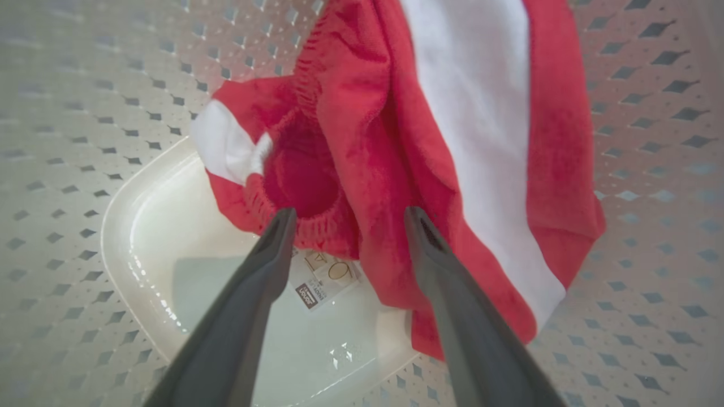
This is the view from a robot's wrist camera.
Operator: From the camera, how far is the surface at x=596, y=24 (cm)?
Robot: around 11.3 centimeters
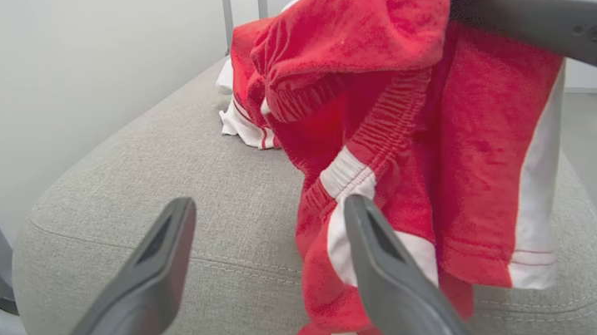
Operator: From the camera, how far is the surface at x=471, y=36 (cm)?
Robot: around 18.3 centimeters
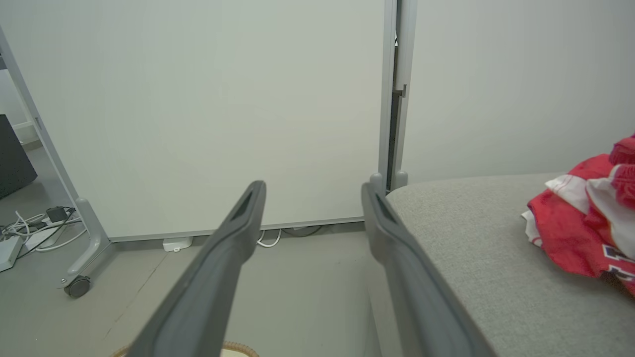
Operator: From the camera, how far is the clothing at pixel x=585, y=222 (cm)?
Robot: around 21.6 centimeters
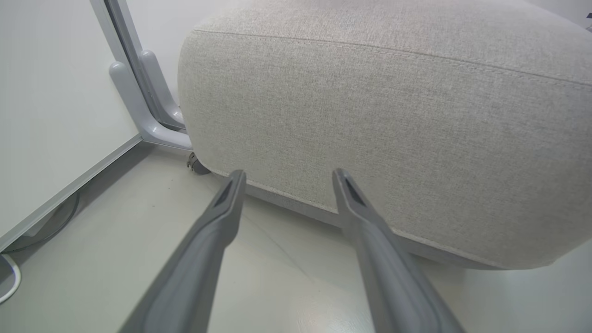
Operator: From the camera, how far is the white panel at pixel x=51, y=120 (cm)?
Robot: around 37.1 centimeters
